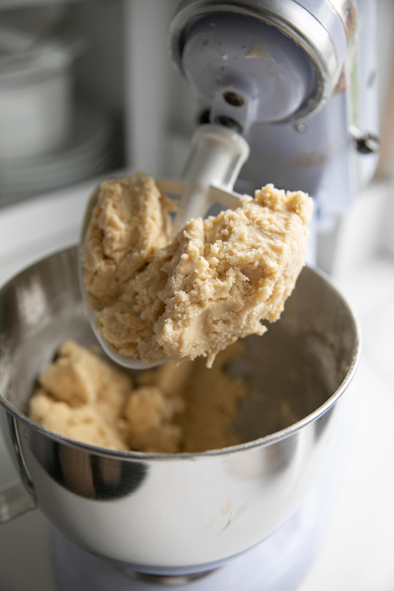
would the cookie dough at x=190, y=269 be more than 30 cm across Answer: No.
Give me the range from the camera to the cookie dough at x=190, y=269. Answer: 48.2 cm.
